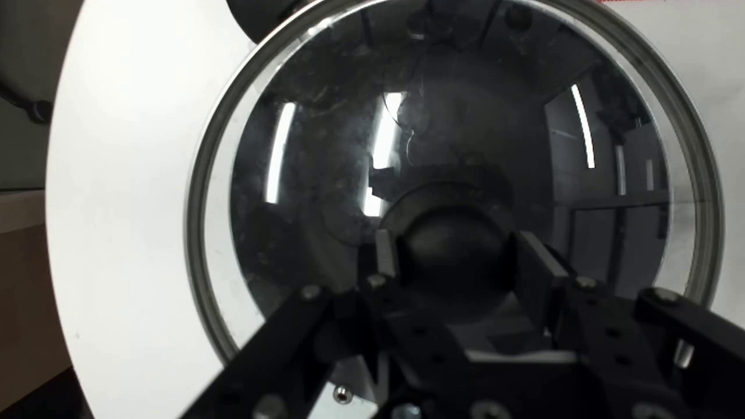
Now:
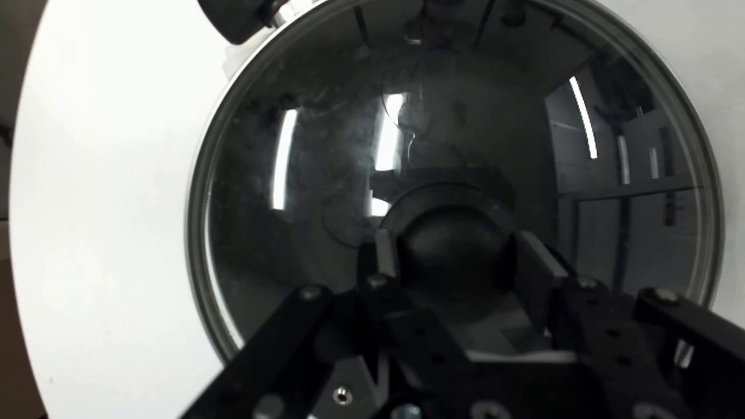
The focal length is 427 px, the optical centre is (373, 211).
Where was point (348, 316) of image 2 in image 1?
on the gripper
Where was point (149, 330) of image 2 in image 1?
[168, 295]
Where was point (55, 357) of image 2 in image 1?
[82, 315]
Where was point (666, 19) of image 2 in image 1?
[653, 35]
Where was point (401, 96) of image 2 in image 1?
[401, 95]
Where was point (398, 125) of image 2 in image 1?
[398, 124]
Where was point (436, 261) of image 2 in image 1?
moved
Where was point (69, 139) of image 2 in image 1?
[103, 118]
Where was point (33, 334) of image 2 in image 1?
[63, 293]
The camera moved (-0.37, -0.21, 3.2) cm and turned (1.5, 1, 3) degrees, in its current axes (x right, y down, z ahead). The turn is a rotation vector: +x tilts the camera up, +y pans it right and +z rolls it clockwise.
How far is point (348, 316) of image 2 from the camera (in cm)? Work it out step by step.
Same point in image 1: it moves with the camera, so can't triangulate
Depth ≈ 11.7 cm
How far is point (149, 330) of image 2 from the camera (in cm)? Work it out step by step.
Same point in image 1: (168, 295)
Lens distortion: small
Corrected for the turn = (168, 295) rotated by (-1.5, -1, -3) degrees = (163, 318)
Parallax in x = 163 - 149 = 14 px
Pixels from centre = 163 - 373 = -210 px
Depth = (focal length * move right - pixels from centre * move ahead) / parallax = (427 * (-0.37) - (-210) * 3.2) / 14 = (-157.99 - (-672)) / 14 = 514.01 / 14 = 36.7 cm
